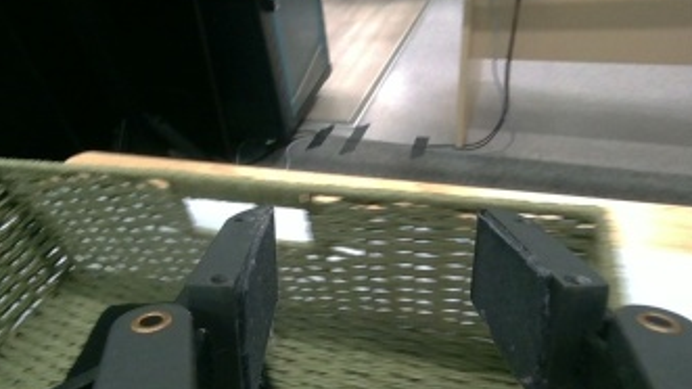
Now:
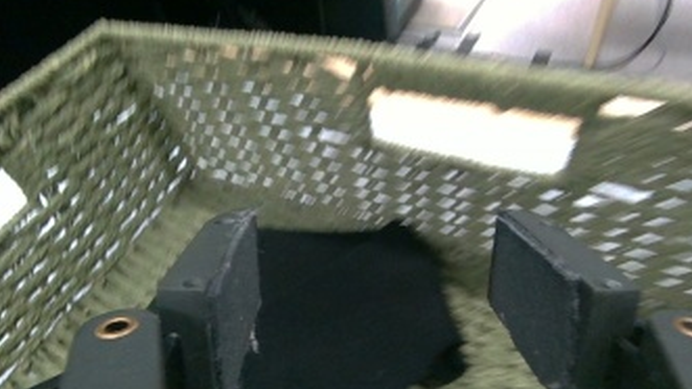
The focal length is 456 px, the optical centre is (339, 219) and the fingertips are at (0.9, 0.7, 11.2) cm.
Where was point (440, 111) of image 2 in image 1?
[229, 207]
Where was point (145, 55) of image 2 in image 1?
[21, 179]
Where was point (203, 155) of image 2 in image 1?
[79, 251]
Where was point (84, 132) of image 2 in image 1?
out of view
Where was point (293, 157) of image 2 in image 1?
[147, 248]
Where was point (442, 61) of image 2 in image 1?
[218, 177]
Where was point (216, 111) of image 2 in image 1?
[83, 218]
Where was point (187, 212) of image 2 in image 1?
[65, 300]
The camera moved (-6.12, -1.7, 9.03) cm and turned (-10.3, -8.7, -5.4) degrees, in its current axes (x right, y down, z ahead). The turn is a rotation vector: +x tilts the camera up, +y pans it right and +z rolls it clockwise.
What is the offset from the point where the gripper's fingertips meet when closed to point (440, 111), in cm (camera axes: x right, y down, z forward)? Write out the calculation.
In image 1: (229, 207)
Lens distortion: small
Without the rotation = (229, 207) rotated by (10.3, 8.7, 5.4) degrees = (304, 118)
Shift in x = 304 − 440 = -136 px
Pixels from centre = 304 − 339 = -35 px
Depth = (focal length × move right − pixels from centre × move ahead) / shift = (456 × (-6.12) − (-35) × 9.03) / (-136) = (-2790.72 − (-316.05)) / (-136) = -2474.67 / (-136) = 18.2 cm
Right of the camera = (x − centre x) × depth / focal length = (440 − 339) × 18.2 / 456 = 4.0 cm
Down from the camera = (y − centre y) × depth / focal length = (111 − 219) × 18.2 / 456 = -4.3 cm
From the fingertips = (right, down, depth) − fingertips = (4.0, -4.3, 18.2) − (0.9, 0.7, 11.2) = (3.1, -5.0, 7.0) cm
Between the fingers? no
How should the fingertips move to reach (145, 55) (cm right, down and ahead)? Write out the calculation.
In image 1: (21, 179)
Lens distortion: small, but the parallax is too slight for a reliable depth
Depth ≈ 23.4 cm
Right of the camera ≈ -10.1 cm
Down from the camera ≈ -8.5 cm
From the fingertips = (right, down, depth) − fingertips = (-10.1, -8.5, 23.4) − (0.9, 0.7, 11.2) = (-11.0, -9.2, 12.2) cm
Between the fingers? no
